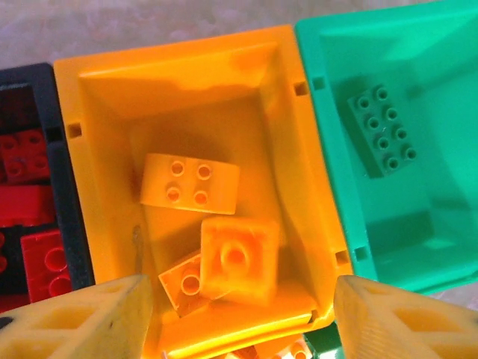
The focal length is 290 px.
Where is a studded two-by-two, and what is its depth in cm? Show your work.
Location: (190, 182)
Edges: (142, 178), (237, 189)
Apparent size = √((237 − 142)² + (189 − 178)²) = 96 px
Physical size ≈ 5.9 cm
Distance = focal length × physical size / apparent size = 290 × 5.9 / 96 = 17.8 cm
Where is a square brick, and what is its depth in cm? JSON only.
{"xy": [237, 258], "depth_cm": 18.5}
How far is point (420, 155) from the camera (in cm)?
23.3
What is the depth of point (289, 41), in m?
0.151
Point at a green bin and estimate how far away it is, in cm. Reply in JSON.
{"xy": [448, 224], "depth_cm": 22.2}
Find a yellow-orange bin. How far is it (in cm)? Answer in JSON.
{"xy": [88, 187], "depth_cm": 13.6}
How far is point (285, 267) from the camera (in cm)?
21.9
